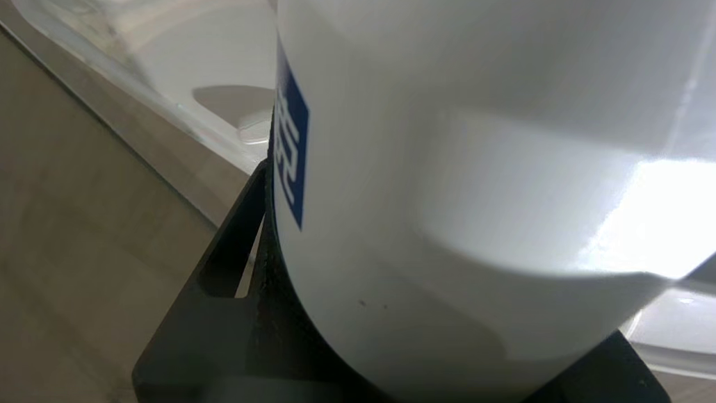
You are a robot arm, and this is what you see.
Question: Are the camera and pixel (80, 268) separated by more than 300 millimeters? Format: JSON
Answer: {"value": true}

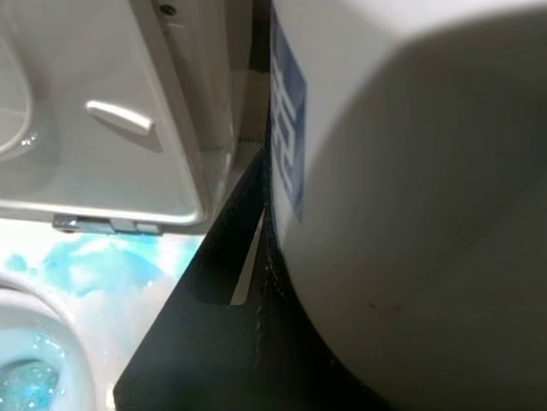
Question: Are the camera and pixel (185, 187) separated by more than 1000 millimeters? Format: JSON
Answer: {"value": false}

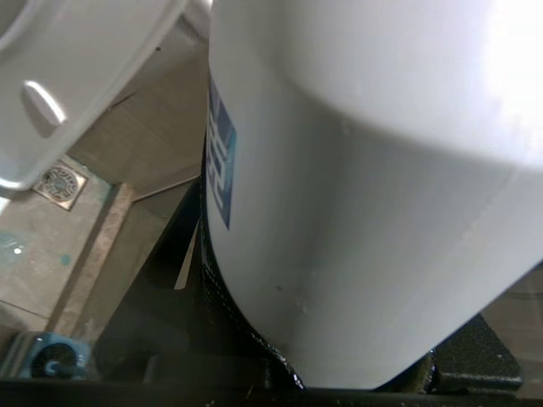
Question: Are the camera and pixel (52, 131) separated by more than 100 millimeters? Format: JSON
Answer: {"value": true}

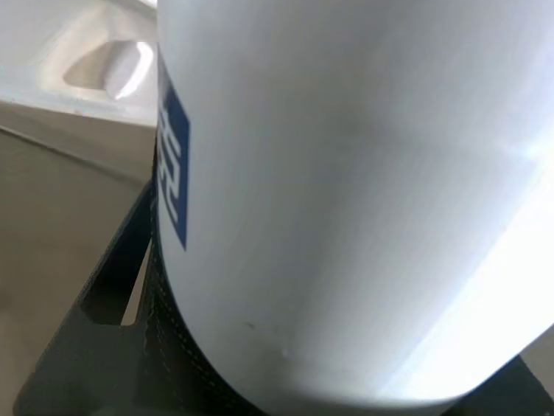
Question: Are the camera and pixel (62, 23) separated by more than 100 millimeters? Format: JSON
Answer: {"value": true}

